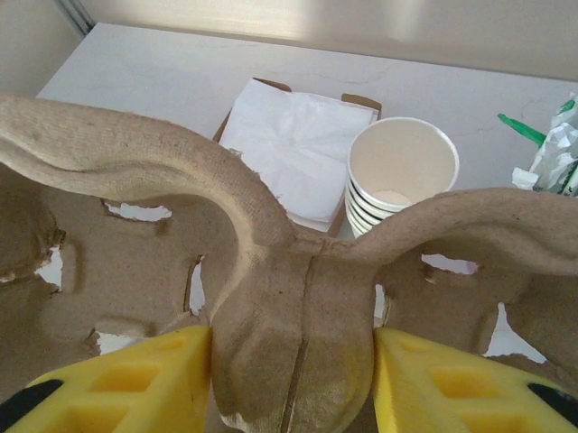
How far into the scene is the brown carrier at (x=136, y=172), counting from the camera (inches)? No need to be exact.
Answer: 3
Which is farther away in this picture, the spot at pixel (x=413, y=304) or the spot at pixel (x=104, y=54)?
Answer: spot at pixel (x=104, y=54)
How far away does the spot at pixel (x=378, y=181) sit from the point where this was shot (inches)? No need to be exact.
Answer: 15
